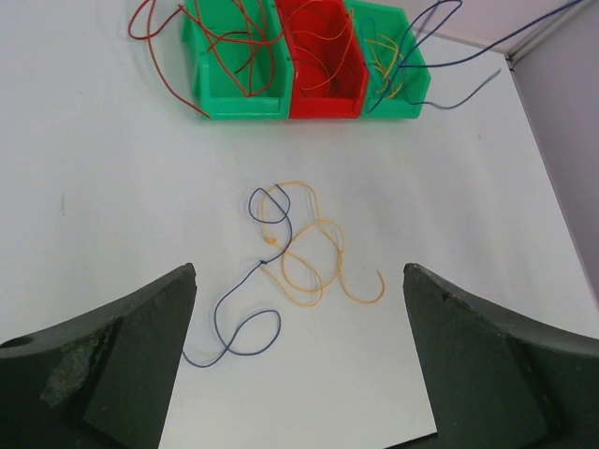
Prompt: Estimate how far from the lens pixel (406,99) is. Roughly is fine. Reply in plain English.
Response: Looking through the camera, pixel (406,99) is about 62 centimeters away.

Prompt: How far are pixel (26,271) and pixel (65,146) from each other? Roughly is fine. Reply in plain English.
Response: The Euclidean distance from pixel (26,271) to pixel (65,146) measures 15 centimeters.

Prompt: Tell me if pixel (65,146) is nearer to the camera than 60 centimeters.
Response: yes

